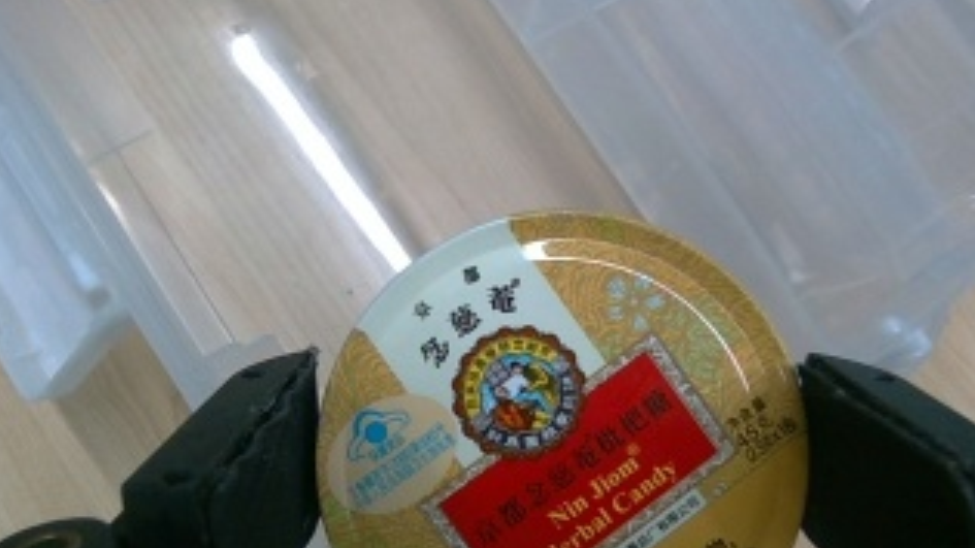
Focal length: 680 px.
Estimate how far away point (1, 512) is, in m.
0.228
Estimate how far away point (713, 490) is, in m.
0.086
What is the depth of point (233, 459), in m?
0.070
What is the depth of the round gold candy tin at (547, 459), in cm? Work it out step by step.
Actual span ≈ 6.3 cm
Edge pixels: (320, 459), (806, 459)
Apparent span = 806 − 320 = 486 px
Distance from the camera = focal length × actual span ÷ apparent span = 680 × 6.3 ÷ 486 = 8.8 cm
